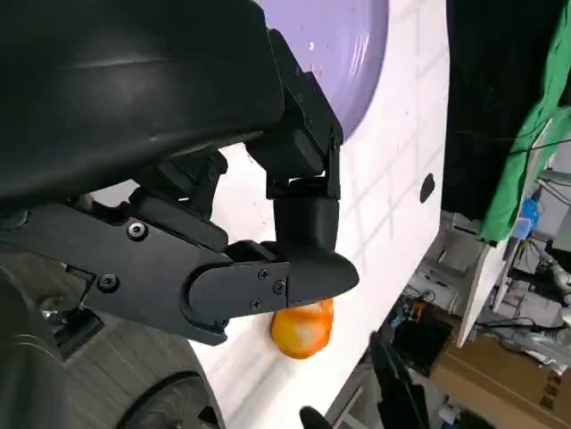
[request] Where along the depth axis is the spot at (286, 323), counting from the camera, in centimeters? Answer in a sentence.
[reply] The depth of the spot at (286, 323) is 37.5 centimetres.
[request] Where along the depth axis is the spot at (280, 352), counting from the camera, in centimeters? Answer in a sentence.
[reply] The depth of the spot at (280, 352) is 43.0 centimetres.
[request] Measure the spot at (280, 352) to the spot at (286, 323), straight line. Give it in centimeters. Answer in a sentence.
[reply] In the real scene, the spot at (280, 352) and the spot at (286, 323) are separated by 7.7 centimetres, point to point.
